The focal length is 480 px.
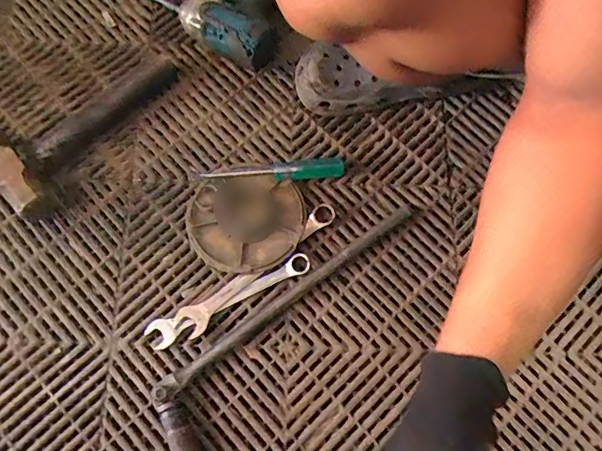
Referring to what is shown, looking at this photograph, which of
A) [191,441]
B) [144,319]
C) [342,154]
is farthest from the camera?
[342,154]

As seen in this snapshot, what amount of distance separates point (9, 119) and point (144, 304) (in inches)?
11.68

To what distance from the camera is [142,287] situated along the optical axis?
0.569 metres

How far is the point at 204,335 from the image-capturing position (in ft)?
1.816

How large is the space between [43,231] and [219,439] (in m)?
0.320

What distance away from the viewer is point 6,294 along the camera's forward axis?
21.88 inches

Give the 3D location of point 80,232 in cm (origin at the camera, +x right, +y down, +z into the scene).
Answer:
(-26.9, 0.9, 58.3)

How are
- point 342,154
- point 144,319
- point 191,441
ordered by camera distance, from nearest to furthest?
point 191,441, point 144,319, point 342,154

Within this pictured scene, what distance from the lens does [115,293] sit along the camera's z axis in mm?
567

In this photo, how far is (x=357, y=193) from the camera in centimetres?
60.2

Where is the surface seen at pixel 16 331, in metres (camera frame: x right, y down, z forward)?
(-0.324, 0.121, 0.544)

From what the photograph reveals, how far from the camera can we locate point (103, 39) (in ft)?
2.174

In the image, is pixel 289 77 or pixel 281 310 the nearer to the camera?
pixel 281 310

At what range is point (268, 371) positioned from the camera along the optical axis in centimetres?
54.2

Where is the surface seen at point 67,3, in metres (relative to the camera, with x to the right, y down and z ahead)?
(-0.341, -0.324, 0.697)

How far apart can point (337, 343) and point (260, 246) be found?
0.144 m

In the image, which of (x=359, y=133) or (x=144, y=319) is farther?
(x=359, y=133)

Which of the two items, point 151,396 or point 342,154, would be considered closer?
point 151,396

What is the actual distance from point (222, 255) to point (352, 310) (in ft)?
0.551

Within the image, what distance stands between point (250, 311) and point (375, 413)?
0.593 ft

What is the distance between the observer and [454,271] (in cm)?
57.6

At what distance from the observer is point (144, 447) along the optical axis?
1.713 feet

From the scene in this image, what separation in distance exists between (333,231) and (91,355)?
31.5 cm
